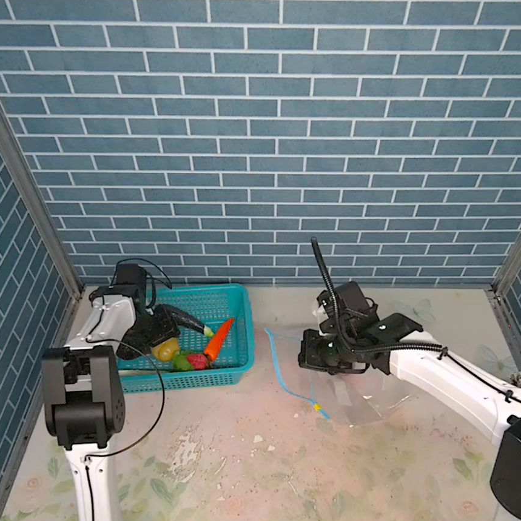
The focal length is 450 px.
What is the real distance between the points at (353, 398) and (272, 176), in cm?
53.1
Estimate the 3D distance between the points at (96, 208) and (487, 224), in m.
0.96
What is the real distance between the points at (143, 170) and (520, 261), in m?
0.98
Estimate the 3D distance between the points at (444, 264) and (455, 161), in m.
0.31
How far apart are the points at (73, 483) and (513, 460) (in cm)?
56.4
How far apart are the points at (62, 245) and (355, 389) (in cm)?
81.7
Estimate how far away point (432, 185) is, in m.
1.03
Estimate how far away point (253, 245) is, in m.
1.16
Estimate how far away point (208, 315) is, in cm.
113.7
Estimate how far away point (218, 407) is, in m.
1.00
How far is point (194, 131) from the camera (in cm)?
92.9
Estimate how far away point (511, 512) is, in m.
0.52
